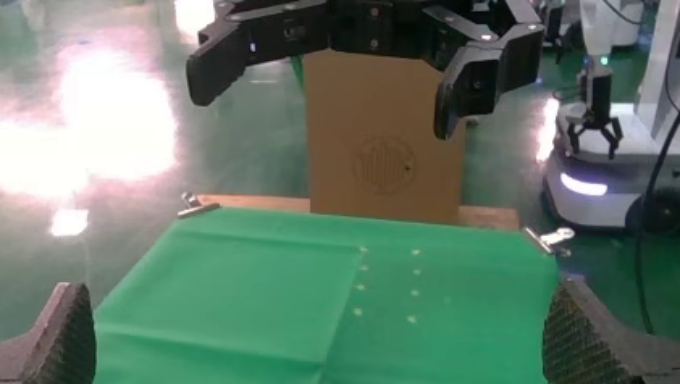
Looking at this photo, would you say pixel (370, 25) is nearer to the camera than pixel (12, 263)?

yep

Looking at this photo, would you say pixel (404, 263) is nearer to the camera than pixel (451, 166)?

yep

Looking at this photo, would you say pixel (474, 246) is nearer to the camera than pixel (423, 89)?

yep

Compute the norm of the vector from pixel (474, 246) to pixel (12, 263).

About 200.7 cm, straight-line.

